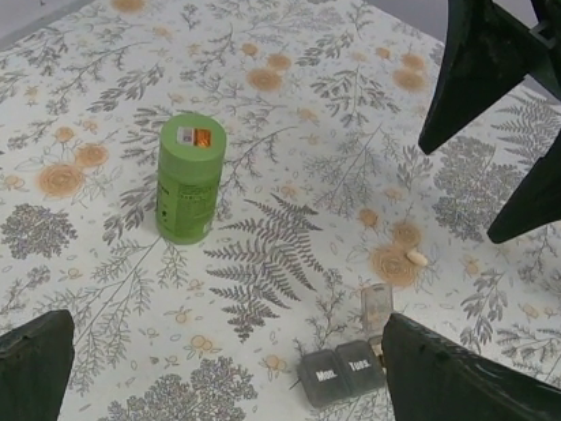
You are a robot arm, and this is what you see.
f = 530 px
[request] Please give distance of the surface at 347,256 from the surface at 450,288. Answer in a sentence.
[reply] Between the surface at 347,256 and the surface at 450,288, the distance is 10 centimetres.
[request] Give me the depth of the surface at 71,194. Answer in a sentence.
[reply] In this image, the depth of the surface at 71,194 is roughly 47 centimetres.
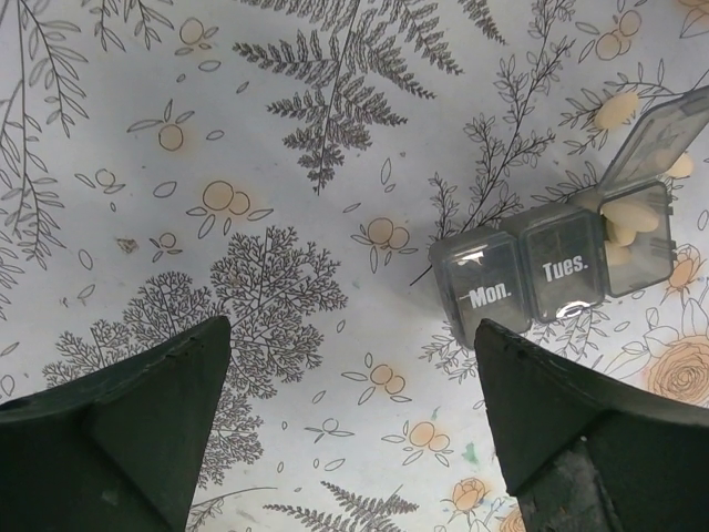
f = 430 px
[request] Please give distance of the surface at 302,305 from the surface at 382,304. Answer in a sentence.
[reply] Between the surface at 302,305 and the surface at 382,304, the distance is 3 centimetres.
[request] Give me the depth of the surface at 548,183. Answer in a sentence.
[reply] In this image, the depth of the surface at 548,183 is roughly 17 centimetres.
